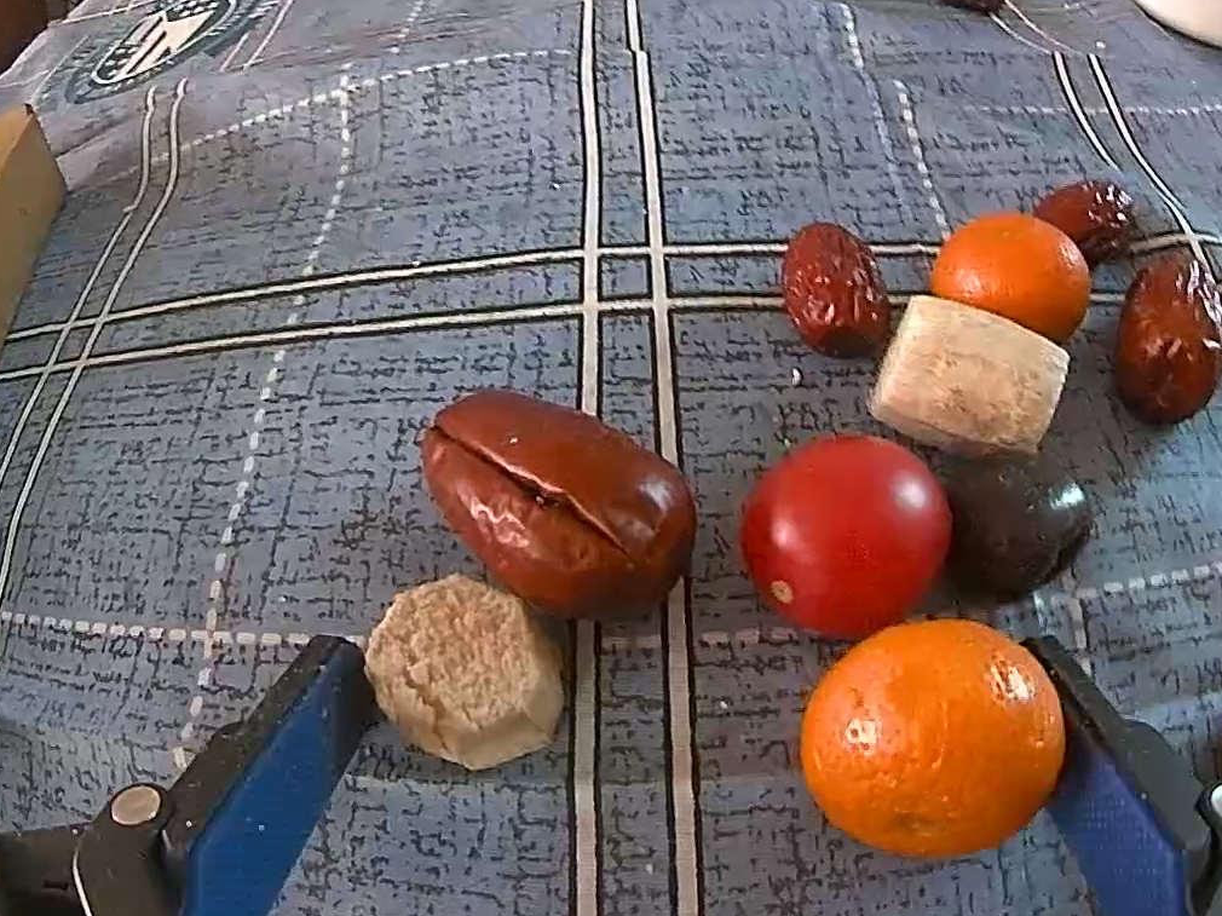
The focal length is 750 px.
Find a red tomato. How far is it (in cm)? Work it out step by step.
Location: (845, 534)
Edge pixels: (781, 615), (911, 453)
Span in pixels = √((911 − 781)² + (615 − 453)²) = 208 px
Physical span ≈ 3.0 cm
Depth = focal length × physical span ÷ span in pixels = 750 × 3.0 ÷ 208 = 10.8 cm
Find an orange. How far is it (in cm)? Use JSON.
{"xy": [933, 739], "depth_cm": 7.4}
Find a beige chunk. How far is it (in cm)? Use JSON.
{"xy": [463, 689], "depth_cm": 9.6}
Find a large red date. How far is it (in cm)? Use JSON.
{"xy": [560, 503], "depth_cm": 10.1}
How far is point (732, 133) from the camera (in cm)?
18.1
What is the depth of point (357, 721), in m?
0.10
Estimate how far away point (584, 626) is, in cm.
11.7
